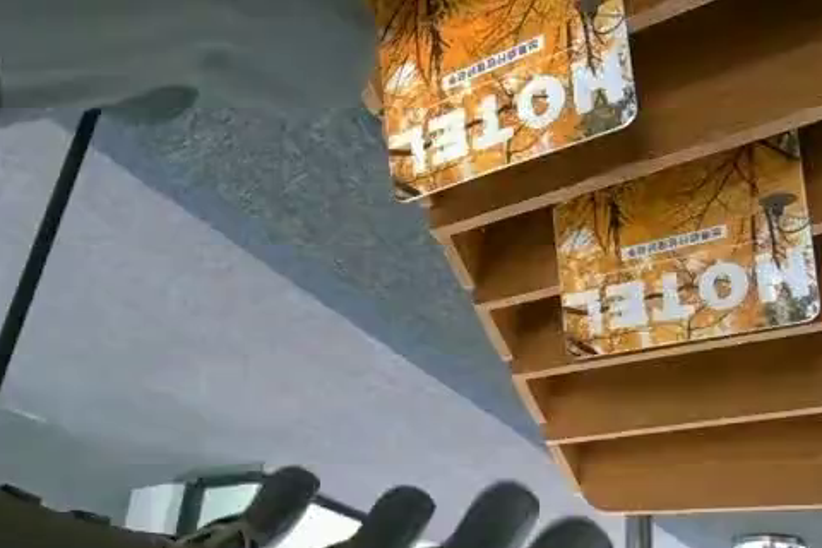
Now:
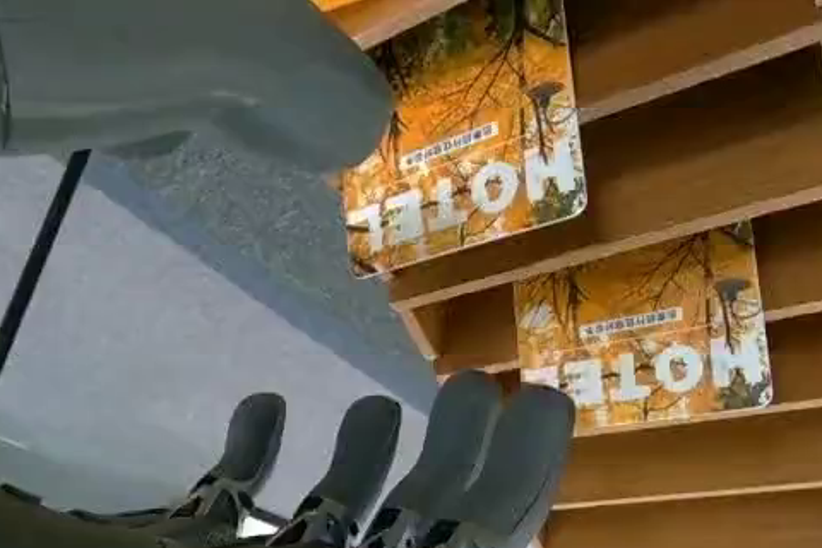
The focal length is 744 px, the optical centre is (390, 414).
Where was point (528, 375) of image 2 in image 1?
[569, 300]
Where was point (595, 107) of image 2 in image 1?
[644, 15]
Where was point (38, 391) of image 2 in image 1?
[51, 362]
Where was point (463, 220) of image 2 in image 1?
[508, 137]
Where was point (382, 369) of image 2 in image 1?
[398, 336]
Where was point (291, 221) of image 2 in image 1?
[301, 185]
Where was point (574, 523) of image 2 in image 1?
[611, 453]
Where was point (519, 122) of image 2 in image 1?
[566, 34]
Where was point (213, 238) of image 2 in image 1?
[222, 204]
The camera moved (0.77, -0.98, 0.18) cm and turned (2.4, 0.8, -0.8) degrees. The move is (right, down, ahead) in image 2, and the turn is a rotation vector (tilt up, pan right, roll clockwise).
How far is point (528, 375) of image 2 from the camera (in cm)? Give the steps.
Same point in image 1: (569, 300)
Lens distortion: small
With the camera's turn undone = (569, 300) rotated by (-2.4, -0.8, 0.8) degrees = (558, 334)
Disparity in y = 334 - 375 = -41 px
Pixels from centre = 334 - 414 = -80 px
Depth = (focal length * move down - pixels from centre * move ahead) / disparity = (744 * (-0.98) - (-80) * 0.18) / (-41) = (-729.12 - (-14.4)) / (-41) = -714.72 / (-41) = 17.4 cm
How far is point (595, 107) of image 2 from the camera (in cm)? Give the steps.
Same point in image 1: (644, 15)
Lens distortion: small
With the camera's turn undone = (644, 15) rotated by (-2.4, -0.8, 0.8) degrees = (632, 59)
Disparity in y = 59 - 107 = -48 px
Pixels from centre = 59 - 414 = -355 px
Depth = (focal length * move down - pixels from centre * move ahead) / disparity = (744 * (-0.98) - (-355) * 0.18) / (-48) = (-729.12 - (-63.9)) / (-48) = -665.22 / (-48) = 13.9 cm
